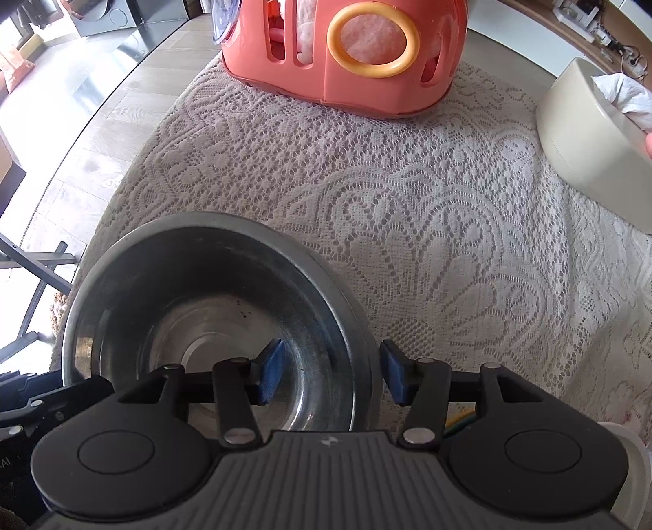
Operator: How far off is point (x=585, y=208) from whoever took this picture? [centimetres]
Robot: 23.4 cm.
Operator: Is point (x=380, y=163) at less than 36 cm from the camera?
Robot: Yes.
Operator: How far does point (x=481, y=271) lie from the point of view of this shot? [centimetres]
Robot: 21.0 cm.
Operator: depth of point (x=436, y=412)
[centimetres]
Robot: 6.3 cm.
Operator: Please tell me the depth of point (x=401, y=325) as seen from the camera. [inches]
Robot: 7.8 in.
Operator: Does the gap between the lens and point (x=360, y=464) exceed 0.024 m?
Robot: Yes.
